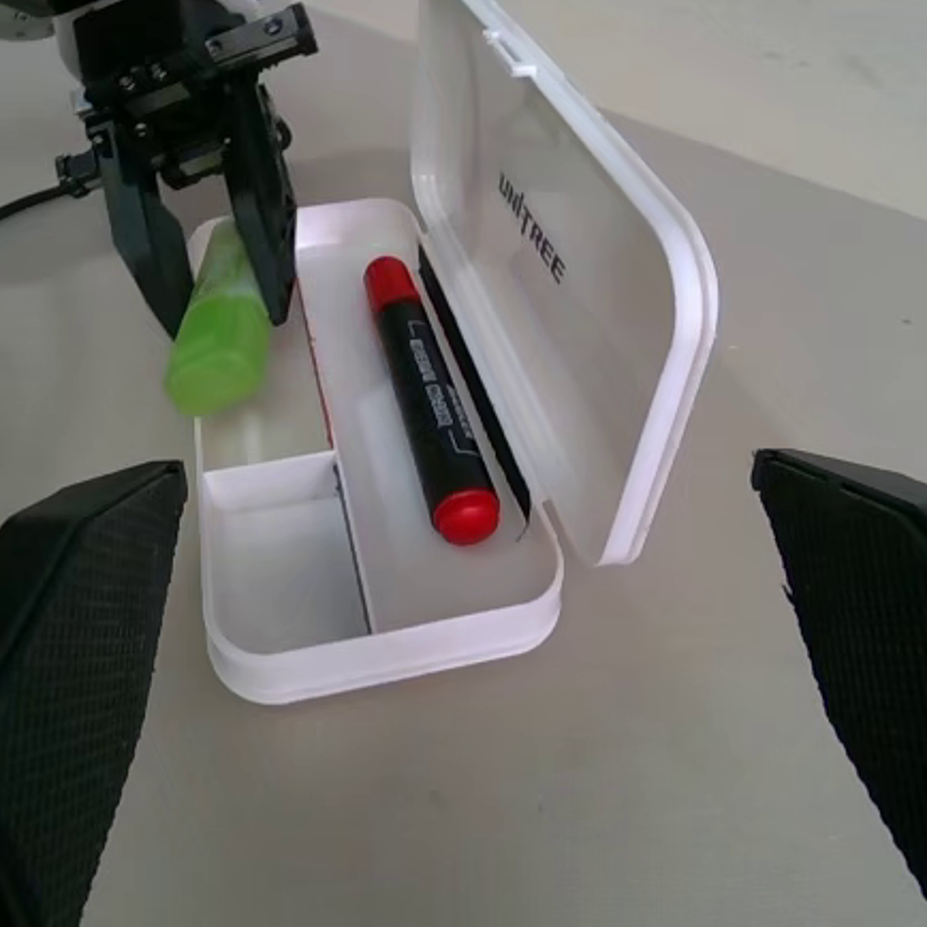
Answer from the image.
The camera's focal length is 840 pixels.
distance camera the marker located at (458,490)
215 mm
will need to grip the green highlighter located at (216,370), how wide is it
25 mm
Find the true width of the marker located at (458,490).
17 mm
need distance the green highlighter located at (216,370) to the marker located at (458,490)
75 mm
